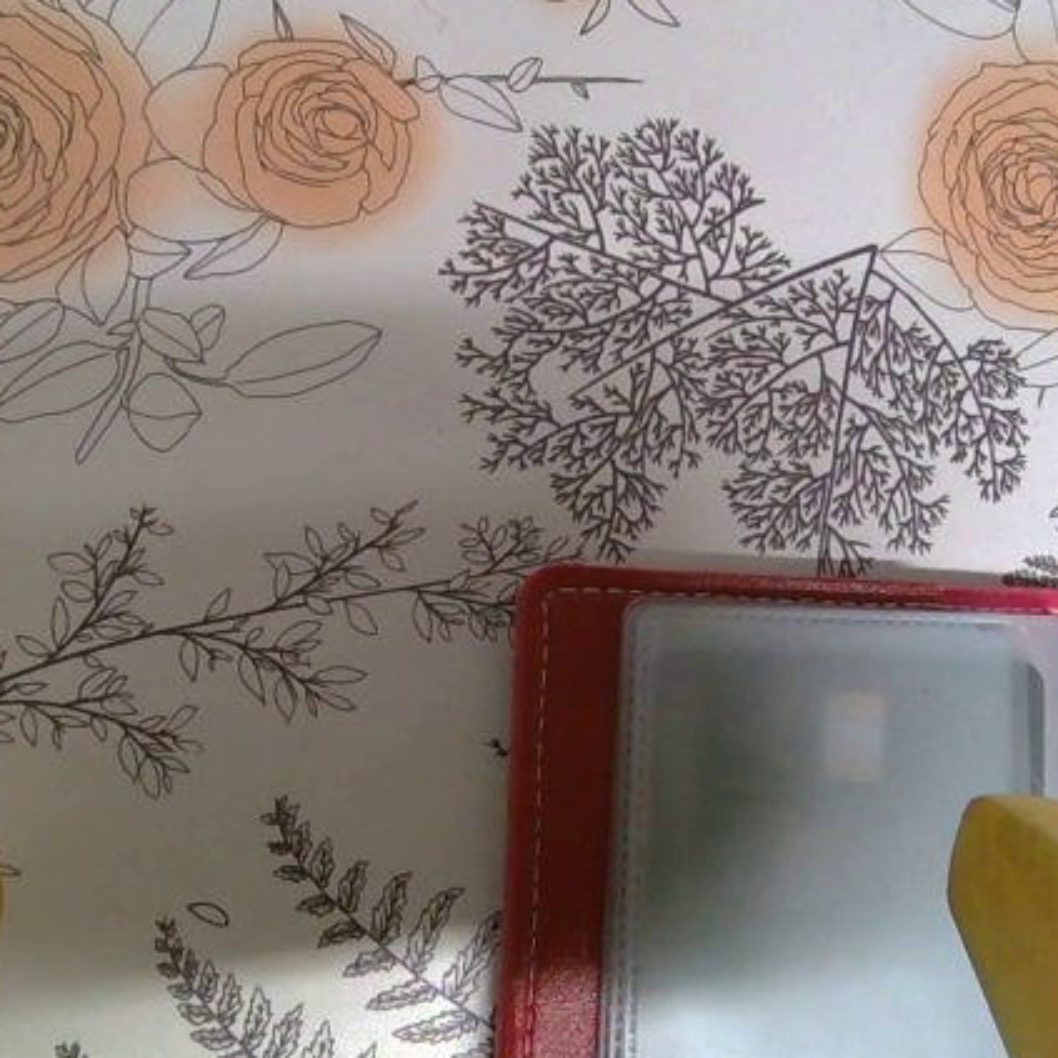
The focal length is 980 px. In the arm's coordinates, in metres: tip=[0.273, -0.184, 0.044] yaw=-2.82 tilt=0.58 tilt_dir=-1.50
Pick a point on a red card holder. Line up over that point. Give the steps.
Red card holder: at (576, 611)
Going straight down, the gripper lands at: (436, 783)
Error right in the picture ≈ 0.017 m
Error up in the picture ≈ 0.022 m
Picture right, in the arm's axes = (cos(yaw), sin(yaw)) = (cos(-2.82), sin(-2.82)) = (-0.949, -0.316)
Picture up, in the arm's axes = (-sin(yaw), cos(yaw)) = (0.316, -0.949)
Move = error right × picture right + error up × picture up = 0.017 × (-0.949, -0.316) + 0.022 × (0.316, -0.949) = (-0.009, -0.026) m
New position = tip + move = (0.273, -0.184) + (-0.009, -0.026) = (0.264, -0.210) m
Distance to move = √((-0.009)² + (-0.026)²) = 0.028 m
Lined up before moving (within 0.02 m)? 0.028 ≥ 0.02, so no
